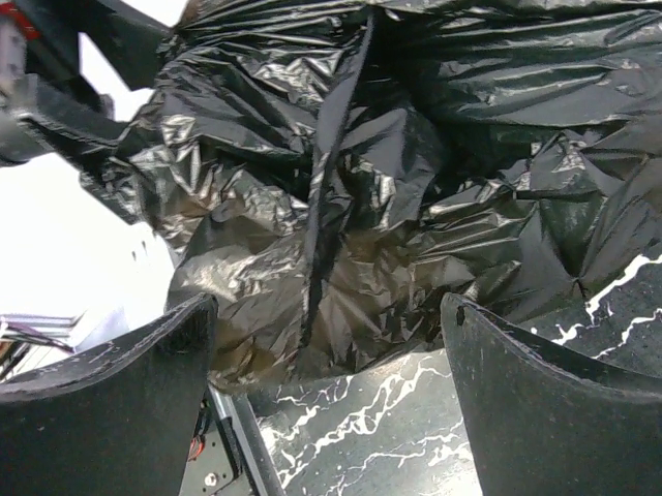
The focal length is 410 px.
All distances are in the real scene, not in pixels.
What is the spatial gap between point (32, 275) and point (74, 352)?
0.170m

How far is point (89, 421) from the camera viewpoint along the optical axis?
0.233 ft

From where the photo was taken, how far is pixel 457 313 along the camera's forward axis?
13.1 centimetres

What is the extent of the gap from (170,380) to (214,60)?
15.9 cm

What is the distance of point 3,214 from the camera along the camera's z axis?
1.742 ft

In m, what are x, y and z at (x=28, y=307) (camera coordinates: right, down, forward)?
(-0.519, 0.093, 0.677)

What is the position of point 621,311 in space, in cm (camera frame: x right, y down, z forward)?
(23.6, 4.9, 33.0)

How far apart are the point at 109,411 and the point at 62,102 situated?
0.170 m

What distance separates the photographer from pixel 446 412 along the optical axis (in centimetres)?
38.6

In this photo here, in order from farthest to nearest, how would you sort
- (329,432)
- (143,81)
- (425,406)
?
(329,432) > (425,406) > (143,81)

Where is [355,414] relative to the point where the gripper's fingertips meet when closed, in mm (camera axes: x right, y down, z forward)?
(24, 155, 285)

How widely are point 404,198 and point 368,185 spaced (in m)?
0.015

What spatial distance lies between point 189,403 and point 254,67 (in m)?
0.152

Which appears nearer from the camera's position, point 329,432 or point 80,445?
point 80,445

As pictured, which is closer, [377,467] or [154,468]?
[154,468]

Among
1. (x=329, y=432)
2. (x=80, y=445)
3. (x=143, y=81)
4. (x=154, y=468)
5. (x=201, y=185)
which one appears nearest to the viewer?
(x=80, y=445)

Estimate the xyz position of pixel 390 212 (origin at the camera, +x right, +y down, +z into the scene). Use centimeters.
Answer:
(2.1, -1.5, 15.4)

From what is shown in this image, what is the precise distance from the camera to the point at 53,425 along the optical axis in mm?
62

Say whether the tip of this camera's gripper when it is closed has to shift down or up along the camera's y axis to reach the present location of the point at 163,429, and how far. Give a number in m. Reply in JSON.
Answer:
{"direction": "down", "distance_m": 0.026}

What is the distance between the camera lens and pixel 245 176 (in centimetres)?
17.9

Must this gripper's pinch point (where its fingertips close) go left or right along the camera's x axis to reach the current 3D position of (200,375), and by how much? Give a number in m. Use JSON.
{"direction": "left", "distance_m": 0.042}

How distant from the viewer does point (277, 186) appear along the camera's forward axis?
0.587 ft

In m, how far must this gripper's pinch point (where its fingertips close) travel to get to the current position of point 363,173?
0.052

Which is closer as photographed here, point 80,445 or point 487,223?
point 80,445

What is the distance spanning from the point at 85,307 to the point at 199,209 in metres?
0.694

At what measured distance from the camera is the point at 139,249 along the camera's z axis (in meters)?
0.691

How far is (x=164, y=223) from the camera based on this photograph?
0.198m
